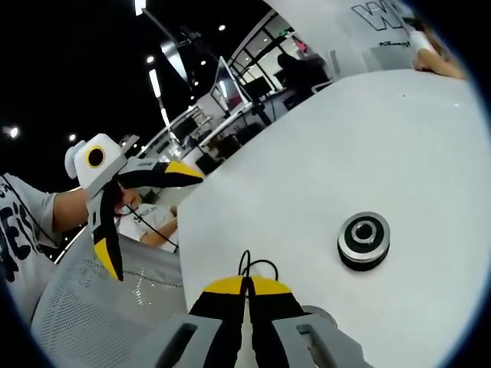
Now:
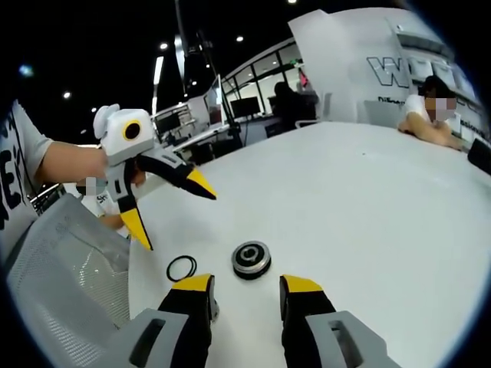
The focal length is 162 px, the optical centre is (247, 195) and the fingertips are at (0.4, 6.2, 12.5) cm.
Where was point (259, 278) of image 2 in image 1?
[377, 266]
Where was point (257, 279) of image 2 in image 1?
[375, 268]
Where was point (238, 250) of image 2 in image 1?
[347, 227]
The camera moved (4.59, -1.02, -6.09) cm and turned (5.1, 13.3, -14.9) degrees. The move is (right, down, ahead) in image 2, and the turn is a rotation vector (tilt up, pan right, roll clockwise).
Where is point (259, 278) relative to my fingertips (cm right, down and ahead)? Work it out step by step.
Match in image 1: (377, 266)
Lens distortion: too large to triangulate
Depth by eye ~ 15.5 cm
Right of the camera ~ 1.3 cm
Down from the camera ~ 8.8 cm
Offset = (right, down, depth) - fingertips = (1.3, 8.8, 15.5) - (0.4, 6.2, 12.5) = (0.9, 2.6, 3.0) cm
Would closing now pinch that exact spot? no
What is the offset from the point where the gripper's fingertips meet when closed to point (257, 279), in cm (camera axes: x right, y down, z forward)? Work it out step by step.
Match in image 1: (375, 268)
Lens distortion: too large to triangulate
Depth by eye ~ 15.4 cm
Right of the camera ~ 1.1 cm
Down from the camera ~ 8.9 cm
Offset = (right, down, depth) - fingertips = (1.1, 8.9, 15.4) - (0.4, 6.2, 12.5) = (0.7, 2.7, 2.9) cm
Would closing now pinch that exact spot? no
